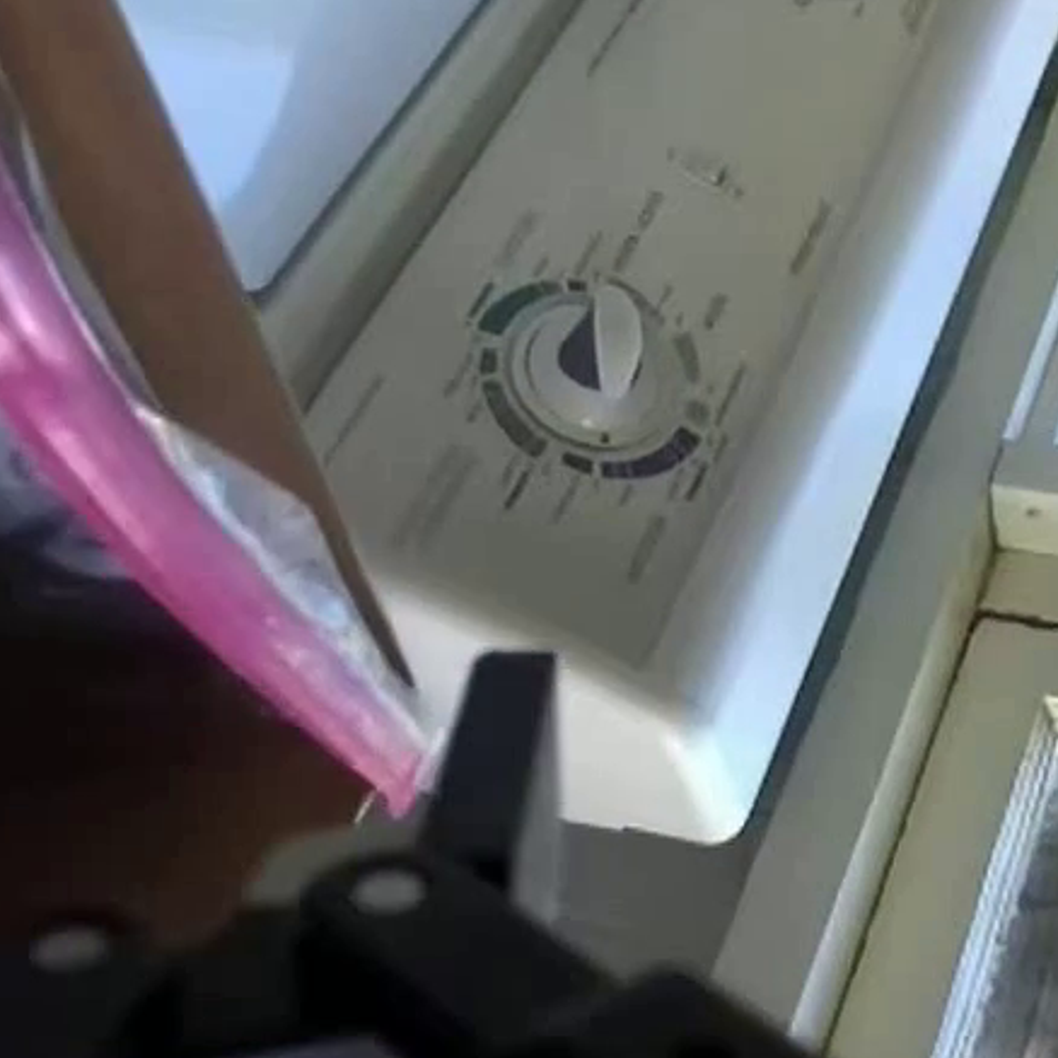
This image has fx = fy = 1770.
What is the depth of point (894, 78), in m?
0.82
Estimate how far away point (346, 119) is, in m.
0.68
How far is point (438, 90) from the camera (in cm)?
73.0
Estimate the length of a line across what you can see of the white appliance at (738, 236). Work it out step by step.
Physical span ≈ 22.6 cm
Endpoints: (465, 128), (946, 318)
Span in the image = √((946 − 465)² + (318 − 128)²) = 517 px
